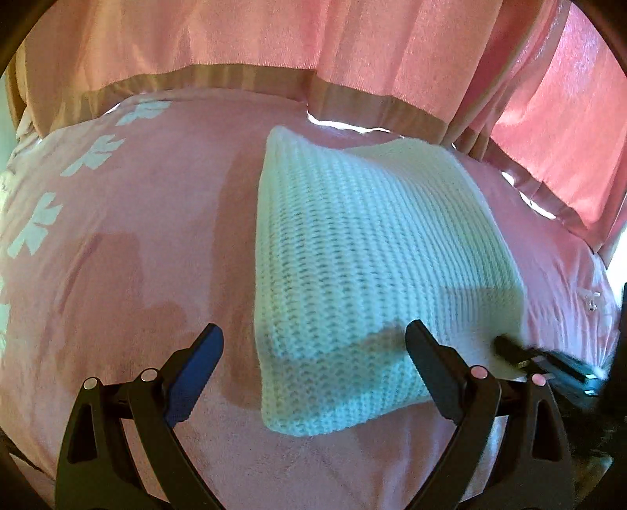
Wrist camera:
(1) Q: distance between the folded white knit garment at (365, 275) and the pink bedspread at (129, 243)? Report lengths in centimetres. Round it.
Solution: approximately 20 cm
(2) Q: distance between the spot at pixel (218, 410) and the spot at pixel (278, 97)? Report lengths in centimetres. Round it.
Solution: approximately 47 cm
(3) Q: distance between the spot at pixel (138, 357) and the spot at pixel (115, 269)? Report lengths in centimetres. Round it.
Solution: approximately 8 cm
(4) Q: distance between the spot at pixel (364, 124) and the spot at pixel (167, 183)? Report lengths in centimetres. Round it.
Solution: approximately 33 cm
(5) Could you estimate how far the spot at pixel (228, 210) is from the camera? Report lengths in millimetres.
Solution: approximately 213 mm
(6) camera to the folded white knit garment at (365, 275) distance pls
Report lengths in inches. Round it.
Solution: approximately 5 in
